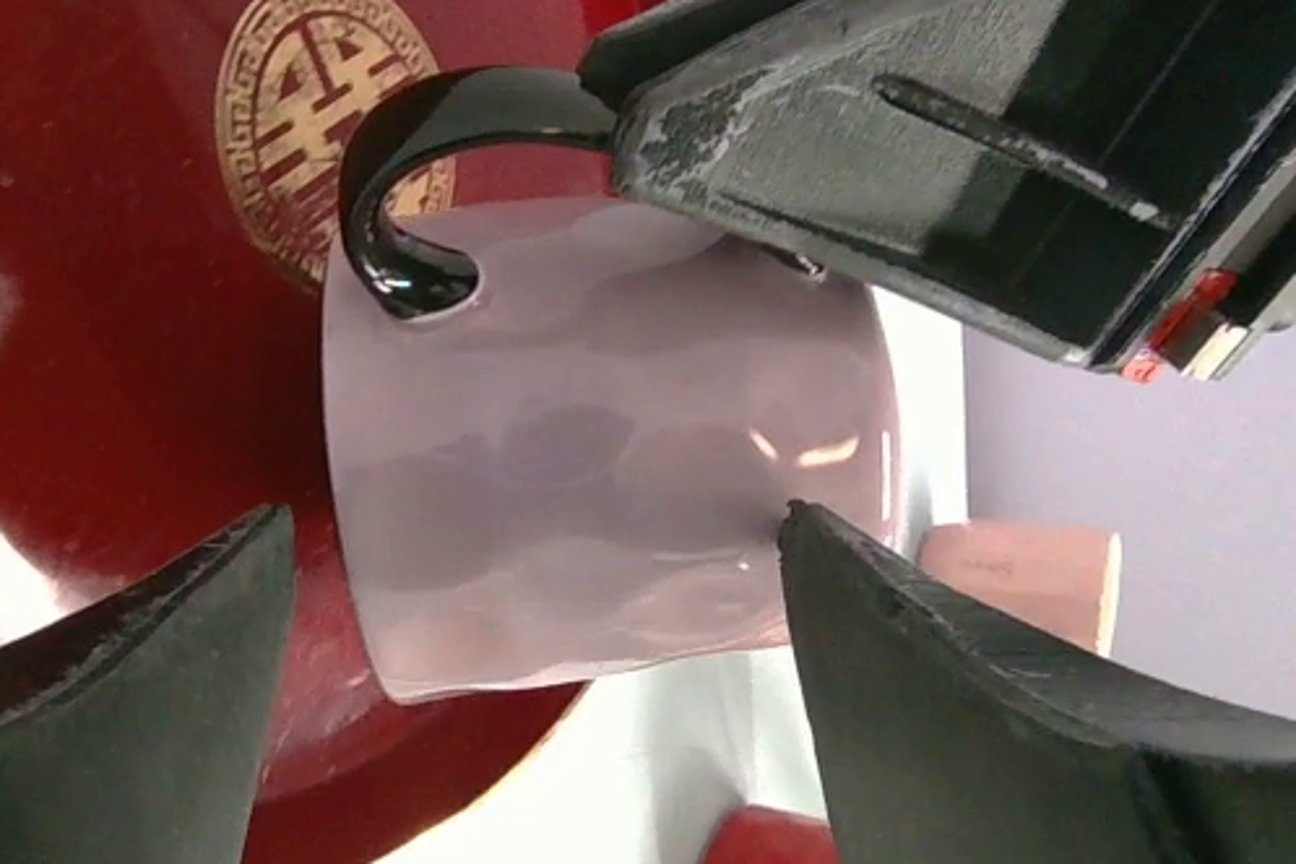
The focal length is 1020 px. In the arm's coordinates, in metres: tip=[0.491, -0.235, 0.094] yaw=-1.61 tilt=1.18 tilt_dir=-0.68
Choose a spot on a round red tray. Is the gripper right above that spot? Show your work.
Round red tray: at (53, 40)
Where the gripper would land: (522, 525)
Offset right in the image ≈ -0.031 m
Offset up in the image ≈ 0.076 m
Image right, in the arm's axes = (cos(yaw), sin(yaw)) = (cos(-1.61), sin(-1.61)) = (-0.039, -0.999)
Image up, in the arm's axes = (-sin(yaw), cos(yaw)) = (0.999, -0.039)
Move = offset right × image right + offset up × image up = -0.031 × (-0.039, -0.999) + 0.076 × (0.999, -0.039) = (0.077, 0.028) m
Target = tip + move = (0.491, -0.235) + (0.077, 0.028) = (0.568, -0.207) m
Length of the move = √(0.077² + 0.028²) = 0.082 m
Lined up (within 0.02 m)? 0.082 ≥ 0.02, so no
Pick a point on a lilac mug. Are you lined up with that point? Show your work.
Lilac mug: at (589, 391)
Where the gripper would land: (522, 525)
Offset right in the image ≈ 0.006 m
Offset up in the image ≈ 0.019 m
Image right, in the arm's axes = (cos(yaw), sin(yaw)) = (cos(-1.61), sin(-1.61)) = (-0.039, -0.999)
Image up, in the arm's axes = (-sin(yaw), cos(yaw)) = (0.999, -0.039)
Move = offset right × image right + offset up × image up = 0.006 × (-0.039, -0.999) + 0.019 × (0.999, -0.039) = (0.019, -0.007) m
Target = tip + move = (0.491, -0.235) + (0.019, -0.007) = (0.510, -0.242) m
Length of the move = √(0.019² + (-0.007)²) = 0.02025 m
Lined up (within 0.02 m)? 0.02025 ≥ 0.02, so no
